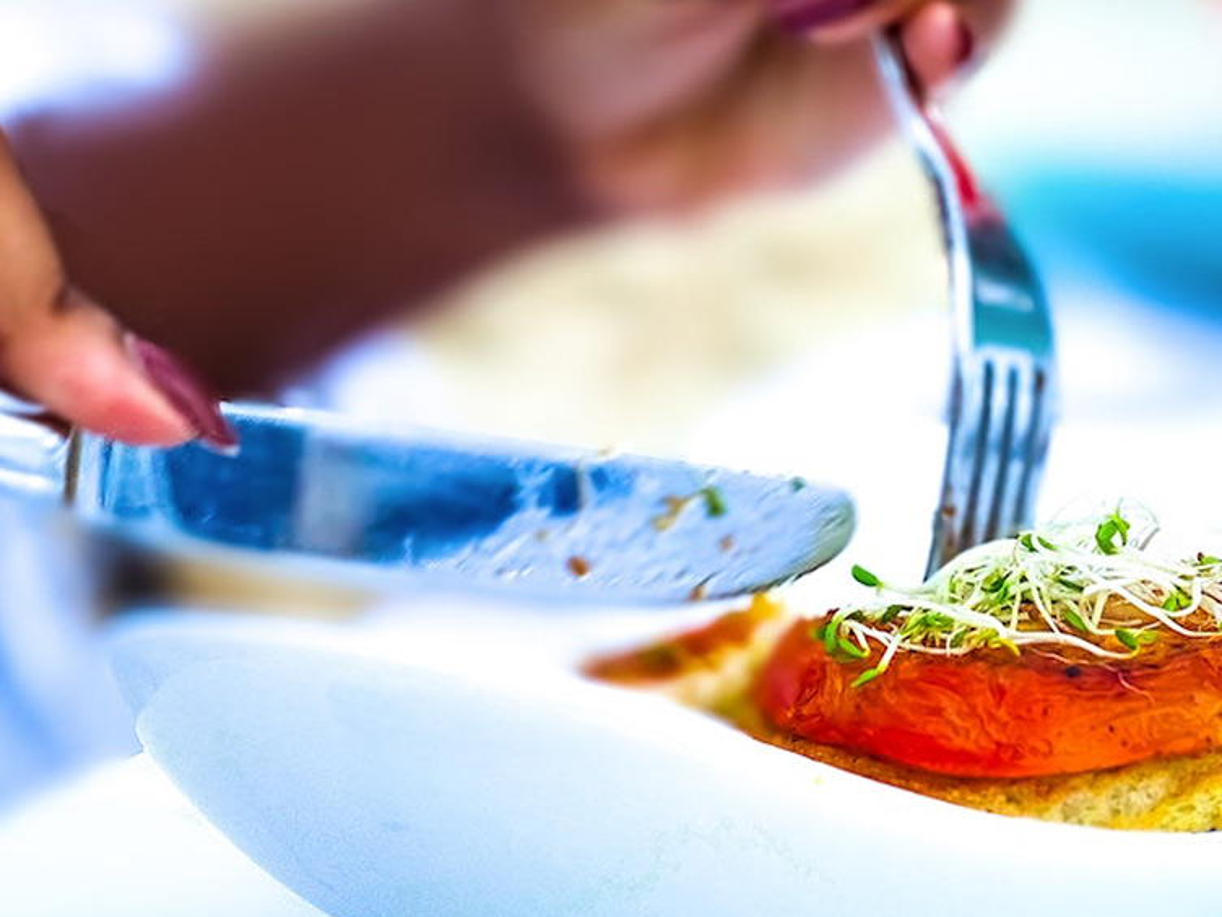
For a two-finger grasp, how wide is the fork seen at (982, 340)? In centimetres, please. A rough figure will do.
roughly 2 centimetres

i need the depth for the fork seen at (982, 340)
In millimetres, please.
roughly 486 millimetres

